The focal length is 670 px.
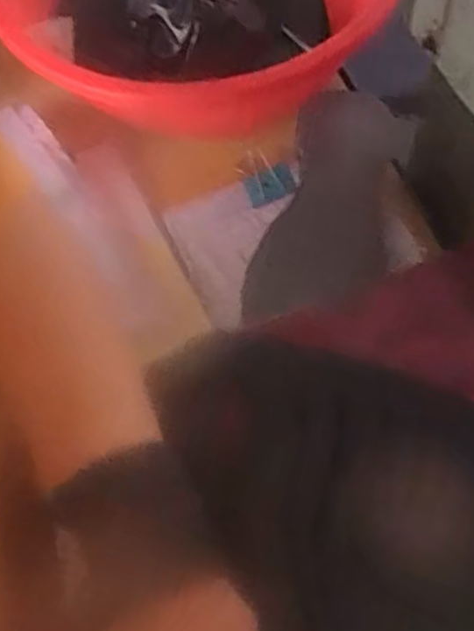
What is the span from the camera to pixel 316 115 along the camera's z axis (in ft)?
2.032

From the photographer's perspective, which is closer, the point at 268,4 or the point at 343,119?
the point at 343,119

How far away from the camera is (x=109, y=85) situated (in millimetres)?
569

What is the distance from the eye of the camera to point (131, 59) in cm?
67.6

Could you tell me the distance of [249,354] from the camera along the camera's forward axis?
34.0cm

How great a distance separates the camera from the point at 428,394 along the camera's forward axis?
12.53 inches

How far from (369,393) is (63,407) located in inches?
5.72

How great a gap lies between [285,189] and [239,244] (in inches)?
2.92

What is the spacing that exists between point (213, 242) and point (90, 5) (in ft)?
0.971

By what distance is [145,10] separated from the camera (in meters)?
0.662

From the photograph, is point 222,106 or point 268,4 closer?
point 222,106

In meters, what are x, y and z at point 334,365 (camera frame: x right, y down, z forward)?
(0.048, 0.024, 0.331)

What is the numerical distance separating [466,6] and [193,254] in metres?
0.312

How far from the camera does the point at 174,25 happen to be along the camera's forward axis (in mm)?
643

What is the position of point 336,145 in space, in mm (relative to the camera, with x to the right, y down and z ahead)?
(95, -162, 633)

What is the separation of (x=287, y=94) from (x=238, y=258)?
0.154 m

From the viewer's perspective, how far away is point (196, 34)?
2.119ft

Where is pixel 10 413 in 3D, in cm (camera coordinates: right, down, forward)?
(-8.7, 3.7, 26.2)

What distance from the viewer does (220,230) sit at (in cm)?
63.3

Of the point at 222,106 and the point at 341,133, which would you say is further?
the point at 341,133

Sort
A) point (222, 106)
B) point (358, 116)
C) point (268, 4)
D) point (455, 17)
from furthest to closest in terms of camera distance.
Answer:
point (268, 4) → point (358, 116) → point (222, 106) → point (455, 17)

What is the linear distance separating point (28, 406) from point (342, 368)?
148mm

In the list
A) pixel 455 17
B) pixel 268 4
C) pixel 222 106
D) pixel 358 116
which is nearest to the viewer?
pixel 455 17
